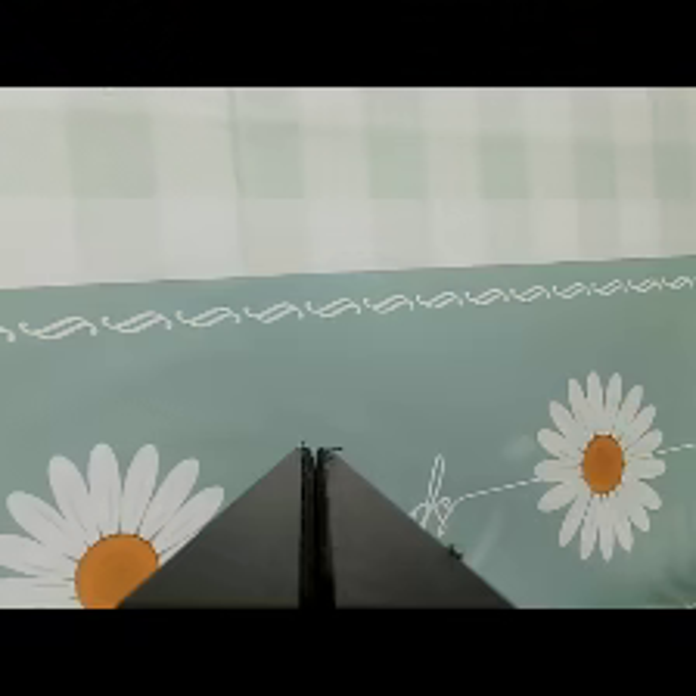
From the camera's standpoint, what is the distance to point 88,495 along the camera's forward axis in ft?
1.066

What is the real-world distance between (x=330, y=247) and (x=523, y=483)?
7.18 inches

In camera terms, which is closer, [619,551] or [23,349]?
[23,349]

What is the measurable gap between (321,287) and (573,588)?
247 millimetres

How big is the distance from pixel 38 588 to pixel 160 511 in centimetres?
5.9

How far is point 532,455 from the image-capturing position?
0.444m

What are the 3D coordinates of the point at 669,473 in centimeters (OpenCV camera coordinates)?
(23.1, 7.6, 49.9)

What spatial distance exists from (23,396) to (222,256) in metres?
0.110

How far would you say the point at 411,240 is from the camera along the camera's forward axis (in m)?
0.406

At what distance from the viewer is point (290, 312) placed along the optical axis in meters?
0.373

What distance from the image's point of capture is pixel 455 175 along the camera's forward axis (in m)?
0.421

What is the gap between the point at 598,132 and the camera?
0.474 meters

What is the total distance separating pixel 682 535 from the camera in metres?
0.504

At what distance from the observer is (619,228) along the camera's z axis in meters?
0.482

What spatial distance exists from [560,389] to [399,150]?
0.575ft

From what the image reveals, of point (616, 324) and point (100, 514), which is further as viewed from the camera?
point (616, 324)

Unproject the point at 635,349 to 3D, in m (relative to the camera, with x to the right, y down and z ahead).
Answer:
(0.203, -0.007, 0.486)

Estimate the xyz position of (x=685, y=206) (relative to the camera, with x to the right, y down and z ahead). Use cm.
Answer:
(24.7, -10.5, 51.1)

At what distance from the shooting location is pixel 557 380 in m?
0.454

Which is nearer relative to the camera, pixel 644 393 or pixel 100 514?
pixel 100 514

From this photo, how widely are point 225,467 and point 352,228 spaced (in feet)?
0.457
